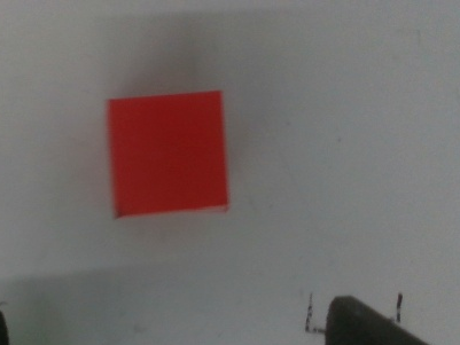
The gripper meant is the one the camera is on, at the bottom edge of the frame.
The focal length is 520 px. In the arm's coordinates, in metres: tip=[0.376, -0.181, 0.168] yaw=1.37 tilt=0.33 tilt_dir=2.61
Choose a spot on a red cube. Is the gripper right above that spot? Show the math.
Red cube: at (169, 155)
Spot straight below the gripper: (132, 242)
Offset right in the image ≈ 0.015 m
Offset up in the image ≈ 0.044 m
Image right, in the arm's axes = (cos(yaw), sin(yaw)) = (cos(1.37), sin(1.37)) = (0.199, 0.980)
Image up, in the arm's axes = (-sin(yaw), cos(yaw)) = (-0.980, 0.199)
Move = offset right × image right + offset up × image up = 0.015 × (0.199, 0.980) + 0.044 × (-0.980, 0.199) = (-0.040, 0.023) m
Target = tip + move = (0.376, -0.181) + (-0.040, 0.023) = (0.336, -0.158) m
Distance to move = √((-0.040)² + 0.023²) = 0.046 m
Lined up (within 0.02 m)? 0.046 ≥ 0.02, so no
